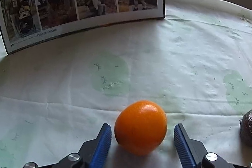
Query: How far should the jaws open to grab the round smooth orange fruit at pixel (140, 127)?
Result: 1.6 inches
